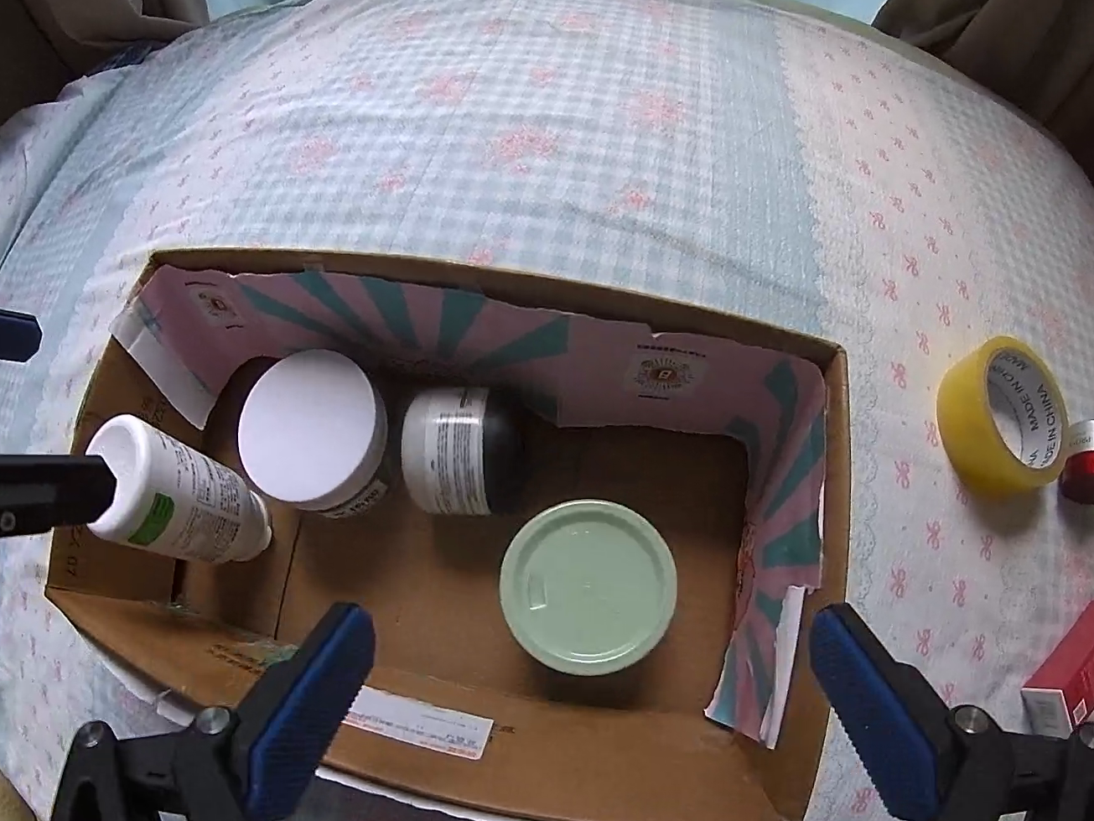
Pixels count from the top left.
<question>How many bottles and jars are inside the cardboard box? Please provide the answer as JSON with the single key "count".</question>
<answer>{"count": 4}</answer>
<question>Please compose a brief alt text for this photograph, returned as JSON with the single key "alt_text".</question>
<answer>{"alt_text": "An open cardboard box holding several bottles and jars on patterned fabric, with a roll of yellow tape to the right."}</answer>
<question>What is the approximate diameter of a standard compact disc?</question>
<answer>A standard compact disc is approximately 12 centimetres in diameter.</answer>
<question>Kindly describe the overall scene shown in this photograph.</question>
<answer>An open cardboard box containing a white bottle and several jars rests on a pastel fabric with checks and floral patterns. A roll of yellow tape and a partly visible red box lie to the right of it. Black and blue gripper parts appear at the edges of the view.</answer>
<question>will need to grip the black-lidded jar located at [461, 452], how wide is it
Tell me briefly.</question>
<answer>Side to side, the width of the black-lidded jar located at [461, 452] is about 50 mm.</answer>
